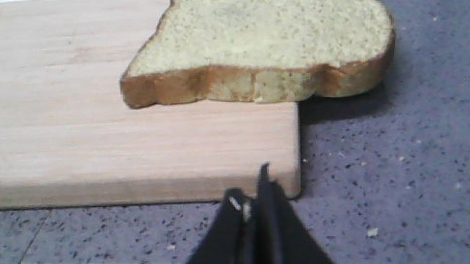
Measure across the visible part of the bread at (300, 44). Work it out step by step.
Real size ≈ 14.2 cm
Edge pixels: (139, 51), (394, 40)
Apparent size = √((394 - 139)² + (51 - 40)²) = 255 px
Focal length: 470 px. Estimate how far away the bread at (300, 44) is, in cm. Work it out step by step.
Depth = focal length · real size / apparent size = 470 · 14.2 / 255 = 26.2 cm
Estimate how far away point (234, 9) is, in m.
0.316
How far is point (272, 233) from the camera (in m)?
0.089
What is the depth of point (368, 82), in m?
0.245
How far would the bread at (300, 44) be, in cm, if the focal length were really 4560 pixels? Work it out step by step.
Depth = focal length · real size / apparent size = 4560 · 14.2 / 255 = 253.9 cm
